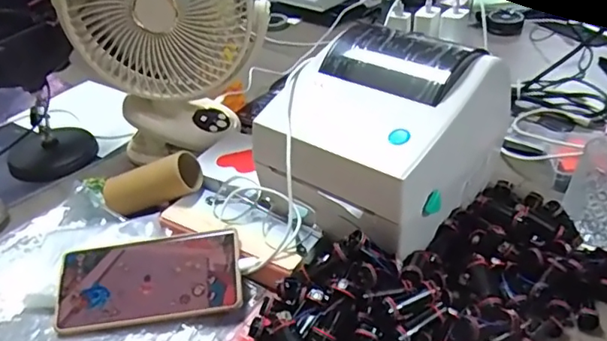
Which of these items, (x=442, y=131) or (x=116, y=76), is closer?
(x=442, y=131)

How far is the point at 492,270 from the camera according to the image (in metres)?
0.46

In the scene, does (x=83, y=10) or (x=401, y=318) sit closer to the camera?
(x=401, y=318)

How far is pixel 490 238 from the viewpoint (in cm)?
47.8

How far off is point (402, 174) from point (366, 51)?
0.489ft

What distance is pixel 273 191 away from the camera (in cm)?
54.0

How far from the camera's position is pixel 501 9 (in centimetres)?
101.1

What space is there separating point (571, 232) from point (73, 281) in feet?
1.52

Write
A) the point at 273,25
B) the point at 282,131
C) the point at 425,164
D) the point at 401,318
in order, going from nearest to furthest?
1. the point at 401,318
2. the point at 425,164
3. the point at 282,131
4. the point at 273,25

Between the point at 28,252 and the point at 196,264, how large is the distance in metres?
0.20

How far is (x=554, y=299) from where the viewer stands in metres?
0.46

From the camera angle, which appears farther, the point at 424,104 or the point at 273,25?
the point at 273,25

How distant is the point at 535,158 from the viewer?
24.40 inches

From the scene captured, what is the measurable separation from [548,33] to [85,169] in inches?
31.04

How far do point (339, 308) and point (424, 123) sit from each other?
0.17m

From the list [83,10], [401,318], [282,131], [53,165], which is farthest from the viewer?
[53,165]

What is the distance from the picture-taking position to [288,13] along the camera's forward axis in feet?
3.58

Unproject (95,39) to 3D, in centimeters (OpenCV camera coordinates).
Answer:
(-23.2, -14.6, 61.4)

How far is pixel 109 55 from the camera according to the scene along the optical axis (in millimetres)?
624

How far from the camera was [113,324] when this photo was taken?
1.555ft

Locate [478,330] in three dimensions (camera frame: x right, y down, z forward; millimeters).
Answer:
(131, 119, 409)

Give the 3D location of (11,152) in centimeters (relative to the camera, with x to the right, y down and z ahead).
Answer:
(-36.1, -2.3, 68.0)

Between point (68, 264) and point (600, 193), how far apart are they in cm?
49.4
